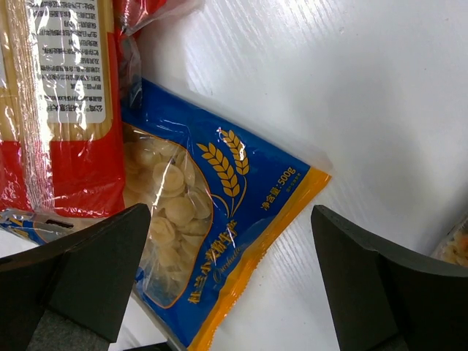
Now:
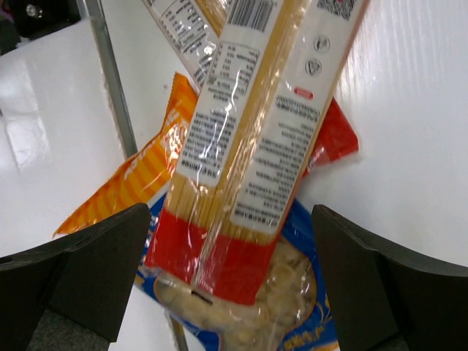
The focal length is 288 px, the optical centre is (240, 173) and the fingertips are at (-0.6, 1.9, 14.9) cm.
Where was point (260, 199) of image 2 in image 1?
[64, 82]
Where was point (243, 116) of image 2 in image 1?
out of view
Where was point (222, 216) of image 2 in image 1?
[33, 119]
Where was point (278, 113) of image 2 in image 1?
out of view
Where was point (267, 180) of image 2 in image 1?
[60, 54]
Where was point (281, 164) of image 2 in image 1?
[68, 27]
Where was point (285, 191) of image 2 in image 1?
[92, 62]
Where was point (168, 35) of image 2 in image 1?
out of view
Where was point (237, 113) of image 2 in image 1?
out of view
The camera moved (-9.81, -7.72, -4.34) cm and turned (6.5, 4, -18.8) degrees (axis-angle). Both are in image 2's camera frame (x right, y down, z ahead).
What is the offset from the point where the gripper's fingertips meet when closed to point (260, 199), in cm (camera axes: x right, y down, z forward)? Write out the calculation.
Match in image 1: (64, 82)
Lens distortion: small
With the camera's turn undone = (64, 82) rotated by (-6.5, -4, 18.8) degrees = (78, 59)
Parallax in x = 78 - 260 = -182 px
Pixels from centre = 78 - 240 = -162 px
Depth = (focal length * move right - pixels from centre * move ahead) / parallax = (288 * (-9.81) - (-162) * (-4.34)) / (-182) = (-2825.28 - 703.08) / (-182) = -3528.36 / (-182) = 19.4 cm
Right of the camera = (x - centre x) * depth / focal length = (260 - 240) * 19.4 / 288 = 1.3 cm
Down from the camera = (y - centre y) * depth / focal length = (199 - 173) * 19.4 / 288 = 1.8 cm
From the fingertips = (right, down, depth) - fingertips = (1.3, 1.8, 19.4) - (-0.6, 1.9, 14.9) = (1.9, -0.1, 4.5) cm
If I closed now, would that point be between the fingertips? no
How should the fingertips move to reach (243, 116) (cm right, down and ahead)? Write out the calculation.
Match in image 1: out of view, so can't triangulate
Estimated depth: about 18.8 cm
Right of the camera = (x - centre x) * depth / focal length = (243 - 240) * 18.8 / 288 = 0.2 cm
Down from the camera = (y - centre y) * depth / focal length = (116 - 173) * 18.8 / 288 = -3.7 cm
From the fingertips = (right, down, depth) - fingertips = (0.2, -3.7, 18.8) - (-0.6, 1.9, 14.9) = (0.8, -5.6, 3.9) cm
If I closed now, would that point be between the fingertips? no
